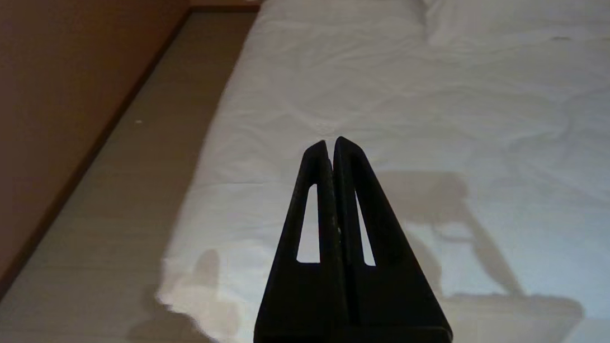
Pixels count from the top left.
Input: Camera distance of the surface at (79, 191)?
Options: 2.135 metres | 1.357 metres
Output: 1.357 metres
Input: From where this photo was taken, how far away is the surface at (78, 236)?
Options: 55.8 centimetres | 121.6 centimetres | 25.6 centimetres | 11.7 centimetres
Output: 121.6 centimetres
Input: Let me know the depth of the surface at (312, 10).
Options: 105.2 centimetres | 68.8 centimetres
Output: 105.2 centimetres
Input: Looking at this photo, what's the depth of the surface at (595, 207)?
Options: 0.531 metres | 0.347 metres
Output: 0.531 metres
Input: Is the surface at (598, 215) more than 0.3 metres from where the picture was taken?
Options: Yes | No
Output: Yes
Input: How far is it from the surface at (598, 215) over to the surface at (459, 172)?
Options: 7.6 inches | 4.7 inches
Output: 7.6 inches
